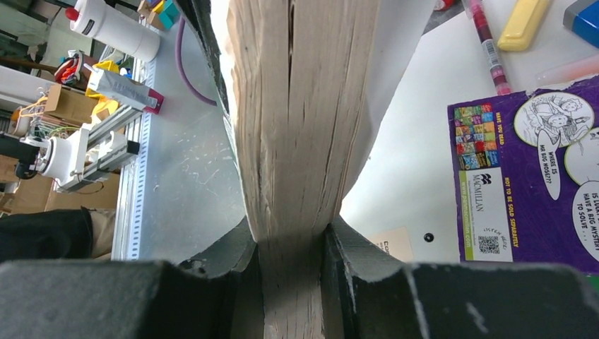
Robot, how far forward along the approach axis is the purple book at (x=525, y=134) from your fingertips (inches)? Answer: 3.1 in along the approach axis.
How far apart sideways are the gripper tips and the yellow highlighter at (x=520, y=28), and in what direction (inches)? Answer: Close to 7.4 in to the right.
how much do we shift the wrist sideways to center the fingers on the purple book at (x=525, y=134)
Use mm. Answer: 167 mm to the right or so.
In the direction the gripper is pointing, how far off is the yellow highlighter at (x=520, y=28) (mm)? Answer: It's 171 mm.
